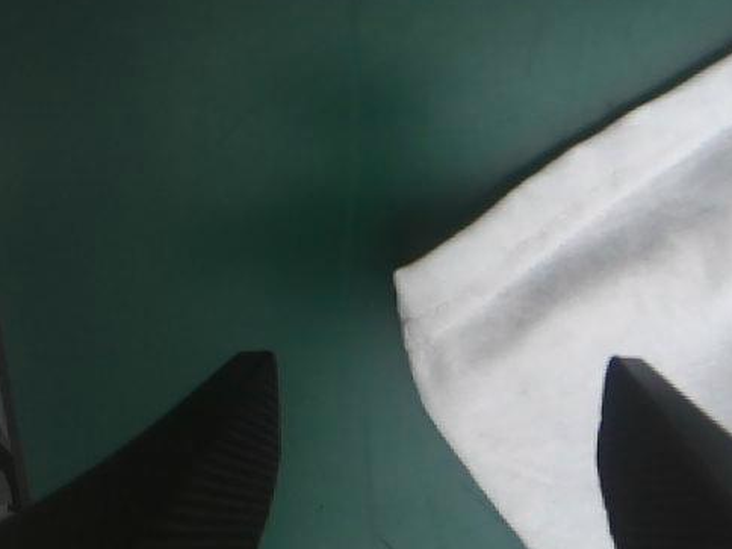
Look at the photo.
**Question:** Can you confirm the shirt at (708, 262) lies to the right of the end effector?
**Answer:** Yes

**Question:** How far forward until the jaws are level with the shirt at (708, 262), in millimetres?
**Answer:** Around 64 millimetres to go.

